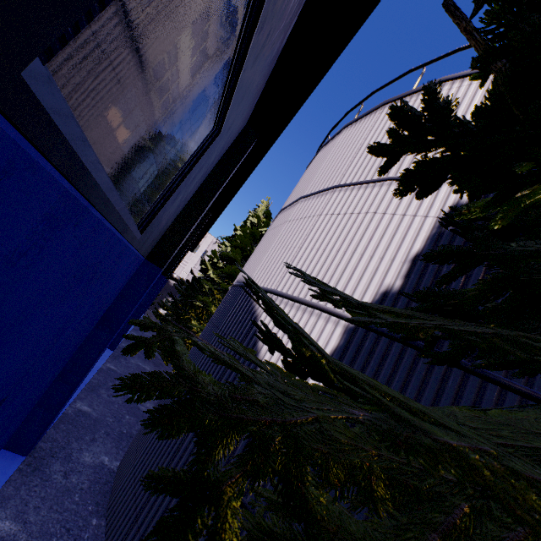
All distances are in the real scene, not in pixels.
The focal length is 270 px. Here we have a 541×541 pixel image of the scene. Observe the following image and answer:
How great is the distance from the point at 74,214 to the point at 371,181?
5.57 meters

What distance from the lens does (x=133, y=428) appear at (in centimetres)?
954

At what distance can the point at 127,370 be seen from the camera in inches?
553

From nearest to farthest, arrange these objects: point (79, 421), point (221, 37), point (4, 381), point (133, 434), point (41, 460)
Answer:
point (221, 37), point (4, 381), point (41, 460), point (79, 421), point (133, 434)

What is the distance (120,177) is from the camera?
2.73 m

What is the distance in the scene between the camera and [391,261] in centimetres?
461

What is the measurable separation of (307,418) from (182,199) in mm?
6071

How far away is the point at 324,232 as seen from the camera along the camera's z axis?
19.9 ft

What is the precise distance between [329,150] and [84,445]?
1124 cm

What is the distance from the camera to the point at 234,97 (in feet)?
14.5

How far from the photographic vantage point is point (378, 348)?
13.1 ft

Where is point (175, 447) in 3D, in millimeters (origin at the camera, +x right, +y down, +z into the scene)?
(-1890, 3519, 5375)

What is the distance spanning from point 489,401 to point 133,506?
6400 millimetres

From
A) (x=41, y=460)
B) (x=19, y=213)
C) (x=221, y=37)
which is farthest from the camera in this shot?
(x=41, y=460)

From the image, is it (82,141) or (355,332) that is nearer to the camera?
(82,141)

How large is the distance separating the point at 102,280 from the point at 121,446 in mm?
6814

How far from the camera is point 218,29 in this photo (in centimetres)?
259

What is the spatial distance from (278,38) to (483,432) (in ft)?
19.3

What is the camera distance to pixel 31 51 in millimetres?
977

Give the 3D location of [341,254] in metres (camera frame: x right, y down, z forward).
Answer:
(1.39, -0.31, 5.32)

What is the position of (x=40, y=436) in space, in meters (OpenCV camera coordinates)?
(-5.23, 3.77, 6.14)

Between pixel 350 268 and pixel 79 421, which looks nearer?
pixel 350 268

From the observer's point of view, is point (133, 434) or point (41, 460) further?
point (133, 434)
